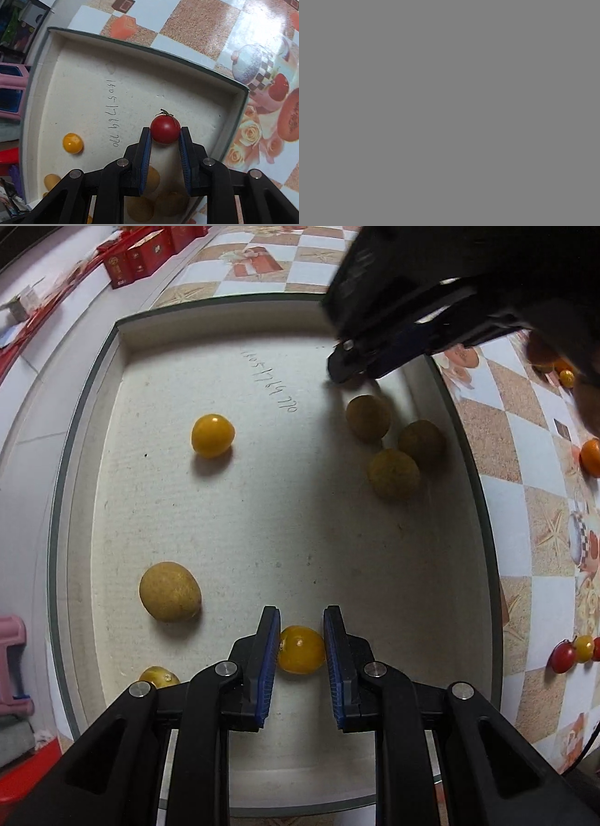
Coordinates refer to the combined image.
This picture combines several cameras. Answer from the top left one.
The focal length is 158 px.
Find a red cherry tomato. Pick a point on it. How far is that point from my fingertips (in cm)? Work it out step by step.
Where the fingertips would meet: pixel (165, 136), depth ≈ 12.9 cm
Red cherry tomato: pixel (164, 129), depth ≈ 10.9 cm
Forward = object depth - fingertip depth = 10.9 - 12.9 = -2.0 cm
Right of the fingertips ≈ -0.1 cm
Down from the fingertips ≈ -1.1 cm
Straight-line distance = √(forward² + right² + down²) = √((-2.0)² + (-0.1)² + (-1.1)²) = 2.3 cm
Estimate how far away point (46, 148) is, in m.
0.159
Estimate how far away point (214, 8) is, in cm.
13.8
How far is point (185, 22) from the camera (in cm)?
14.3
